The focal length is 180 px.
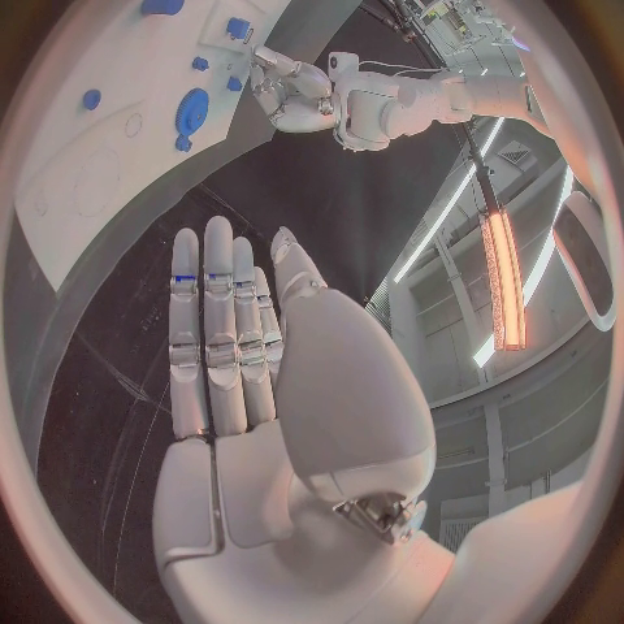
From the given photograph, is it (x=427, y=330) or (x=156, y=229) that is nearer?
(x=156, y=229)

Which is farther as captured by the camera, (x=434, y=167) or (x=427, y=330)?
(x=427, y=330)

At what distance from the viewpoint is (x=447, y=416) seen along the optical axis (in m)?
1.44

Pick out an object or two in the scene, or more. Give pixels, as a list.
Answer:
- long orange-lit strip lamp (499,281)

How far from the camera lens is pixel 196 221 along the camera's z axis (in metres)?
0.79

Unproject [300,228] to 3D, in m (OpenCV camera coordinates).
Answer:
(-0.033, -0.439, 1.100)

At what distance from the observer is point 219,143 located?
0.29 meters

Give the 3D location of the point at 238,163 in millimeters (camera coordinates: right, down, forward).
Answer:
(-382, -676, 817)

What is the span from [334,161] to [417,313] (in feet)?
8.19

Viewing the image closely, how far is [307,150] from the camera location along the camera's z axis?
82.9 centimetres

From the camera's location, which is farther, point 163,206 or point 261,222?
point 261,222

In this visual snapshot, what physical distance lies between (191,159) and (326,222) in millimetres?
962

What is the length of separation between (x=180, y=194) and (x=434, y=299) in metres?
3.15

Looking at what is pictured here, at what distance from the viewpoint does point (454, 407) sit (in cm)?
138.5

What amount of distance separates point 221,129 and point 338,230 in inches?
38.53

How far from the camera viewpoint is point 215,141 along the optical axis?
26.8cm

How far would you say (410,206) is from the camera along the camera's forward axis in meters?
1.07

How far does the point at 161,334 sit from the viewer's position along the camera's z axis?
0.58m
